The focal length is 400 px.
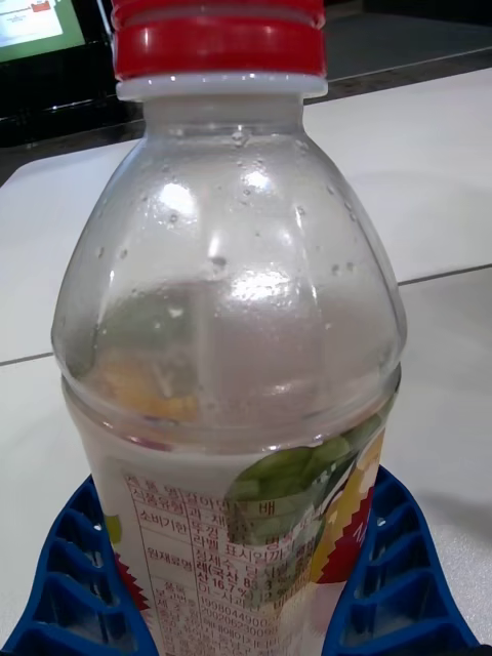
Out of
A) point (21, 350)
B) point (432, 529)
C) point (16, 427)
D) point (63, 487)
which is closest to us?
point (432, 529)

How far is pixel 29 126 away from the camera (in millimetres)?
3752

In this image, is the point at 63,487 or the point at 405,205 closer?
the point at 63,487

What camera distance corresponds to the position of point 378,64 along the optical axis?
336.3 cm

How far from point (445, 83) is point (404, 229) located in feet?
1.69

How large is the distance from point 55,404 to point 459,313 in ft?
0.97

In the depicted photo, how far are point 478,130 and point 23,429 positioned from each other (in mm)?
618

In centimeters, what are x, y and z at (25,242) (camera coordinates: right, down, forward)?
(-26.5, -10.6, 48.3)

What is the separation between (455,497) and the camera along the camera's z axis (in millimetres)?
196

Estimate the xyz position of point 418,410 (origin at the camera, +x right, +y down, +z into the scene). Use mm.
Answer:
(102, 47, 236)

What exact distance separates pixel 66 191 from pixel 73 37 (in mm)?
4246

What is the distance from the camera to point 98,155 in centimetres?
69.4

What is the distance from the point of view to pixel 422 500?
198 millimetres

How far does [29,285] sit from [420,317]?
14.41 inches

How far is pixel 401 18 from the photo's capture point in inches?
163.92

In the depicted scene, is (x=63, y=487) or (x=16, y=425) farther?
(x=16, y=425)

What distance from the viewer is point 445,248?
34.8 centimetres

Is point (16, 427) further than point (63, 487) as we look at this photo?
Yes

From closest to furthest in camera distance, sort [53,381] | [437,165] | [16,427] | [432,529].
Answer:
1. [432,529]
2. [16,427]
3. [53,381]
4. [437,165]

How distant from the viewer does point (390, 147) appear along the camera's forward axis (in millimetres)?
537

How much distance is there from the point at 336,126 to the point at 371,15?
4974mm

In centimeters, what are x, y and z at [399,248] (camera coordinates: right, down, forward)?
(13.8, -7.3, 35.8)

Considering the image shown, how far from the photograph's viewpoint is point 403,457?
0.22 m
